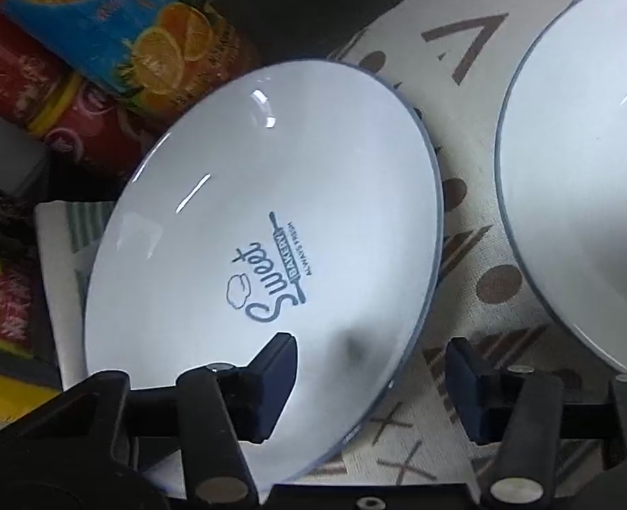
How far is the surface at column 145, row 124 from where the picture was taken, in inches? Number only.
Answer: 12.0
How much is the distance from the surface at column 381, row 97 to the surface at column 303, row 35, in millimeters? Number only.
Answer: 122
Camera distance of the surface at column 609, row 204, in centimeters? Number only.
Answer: 15.5
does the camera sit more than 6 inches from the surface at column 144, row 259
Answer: Yes.
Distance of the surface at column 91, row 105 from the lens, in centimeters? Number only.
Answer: 27.4
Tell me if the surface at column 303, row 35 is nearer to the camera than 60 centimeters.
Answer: Yes.
